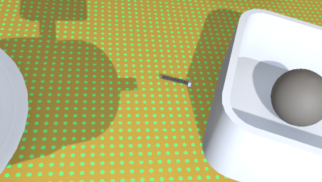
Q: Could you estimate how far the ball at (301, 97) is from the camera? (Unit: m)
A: 0.343 m or so.
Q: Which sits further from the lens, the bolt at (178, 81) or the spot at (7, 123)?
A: I think the bolt at (178, 81).
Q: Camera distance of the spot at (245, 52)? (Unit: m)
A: Approximately 0.433 m.
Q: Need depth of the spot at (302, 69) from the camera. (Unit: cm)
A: The spot at (302, 69) sits about 36.1 cm away.
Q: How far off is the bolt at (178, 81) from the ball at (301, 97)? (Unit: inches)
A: Close to 4.8 in.
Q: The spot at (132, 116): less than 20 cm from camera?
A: No.
